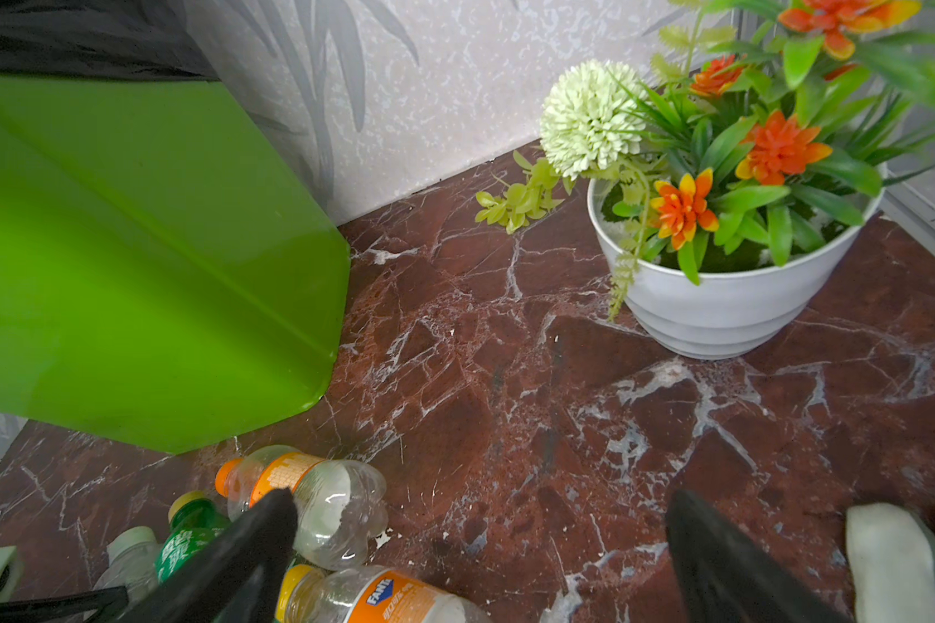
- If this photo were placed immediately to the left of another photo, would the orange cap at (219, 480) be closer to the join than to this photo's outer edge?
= no
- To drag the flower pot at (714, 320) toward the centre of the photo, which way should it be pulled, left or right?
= left
